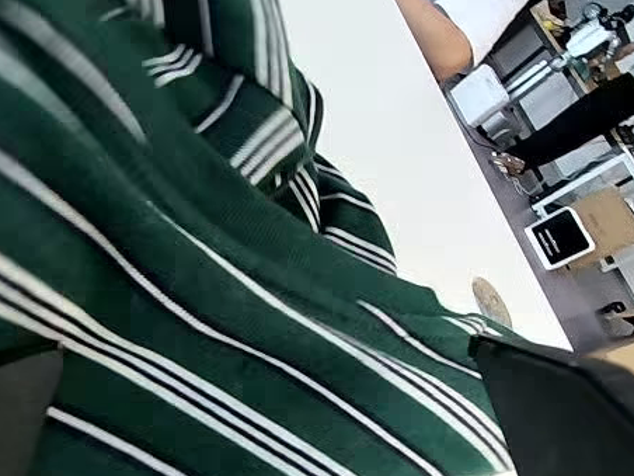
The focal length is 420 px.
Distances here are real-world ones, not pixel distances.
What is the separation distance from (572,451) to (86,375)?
0.332 feet

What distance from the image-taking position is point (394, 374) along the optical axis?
5.44 inches

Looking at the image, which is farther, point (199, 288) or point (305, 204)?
point (305, 204)

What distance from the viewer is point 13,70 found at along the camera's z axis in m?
0.100

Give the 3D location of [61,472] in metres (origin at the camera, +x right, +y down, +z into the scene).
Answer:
(-0.061, 0.056, 0.091)

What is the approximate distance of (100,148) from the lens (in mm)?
109

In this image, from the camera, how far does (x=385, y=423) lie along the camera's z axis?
0.132 metres

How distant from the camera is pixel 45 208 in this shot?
0.316 ft

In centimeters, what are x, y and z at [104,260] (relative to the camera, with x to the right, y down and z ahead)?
(-5.3, 0.5, 10.3)

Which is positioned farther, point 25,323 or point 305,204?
point 305,204

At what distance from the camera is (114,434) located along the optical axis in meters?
0.099

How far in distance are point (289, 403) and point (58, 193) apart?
3.26 inches

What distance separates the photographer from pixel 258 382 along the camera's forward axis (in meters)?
0.118

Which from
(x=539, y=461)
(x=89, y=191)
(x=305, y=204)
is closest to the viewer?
(x=539, y=461)

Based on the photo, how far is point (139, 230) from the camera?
0.107 meters

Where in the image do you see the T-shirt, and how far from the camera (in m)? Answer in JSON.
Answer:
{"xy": [191, 281], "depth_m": 0.112}

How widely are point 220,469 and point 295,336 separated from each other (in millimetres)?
43

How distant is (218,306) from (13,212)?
5.2 cm
